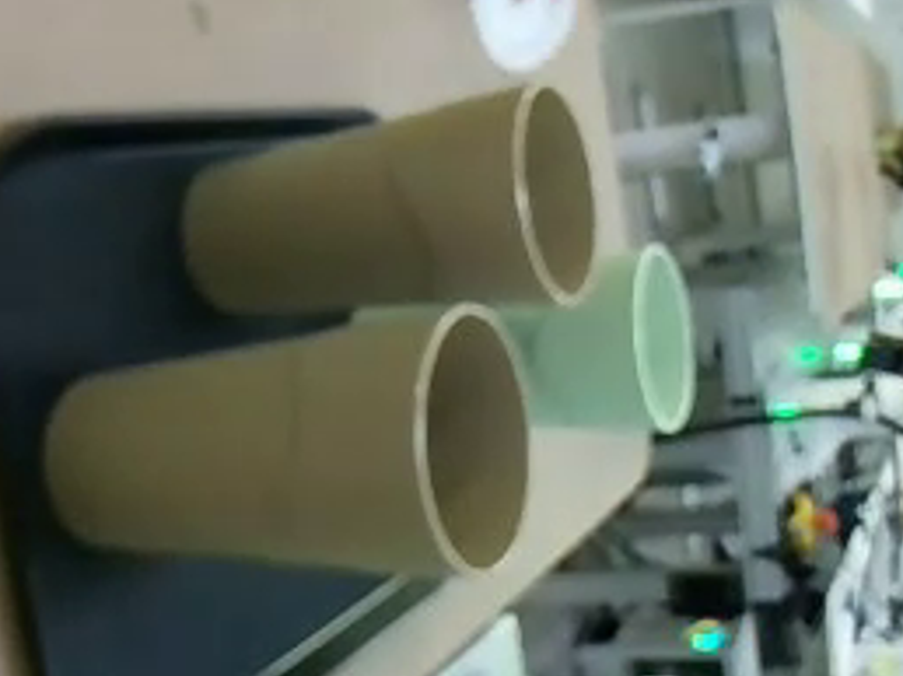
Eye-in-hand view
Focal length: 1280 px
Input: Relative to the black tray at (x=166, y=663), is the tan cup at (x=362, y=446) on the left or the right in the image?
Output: right
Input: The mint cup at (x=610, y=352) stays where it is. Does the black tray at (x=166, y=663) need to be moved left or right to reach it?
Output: right
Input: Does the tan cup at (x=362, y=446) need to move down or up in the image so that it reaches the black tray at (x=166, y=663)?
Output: down
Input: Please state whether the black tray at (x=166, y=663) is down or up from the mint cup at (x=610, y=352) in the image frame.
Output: down
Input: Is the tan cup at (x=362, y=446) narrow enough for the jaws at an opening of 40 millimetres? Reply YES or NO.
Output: NO
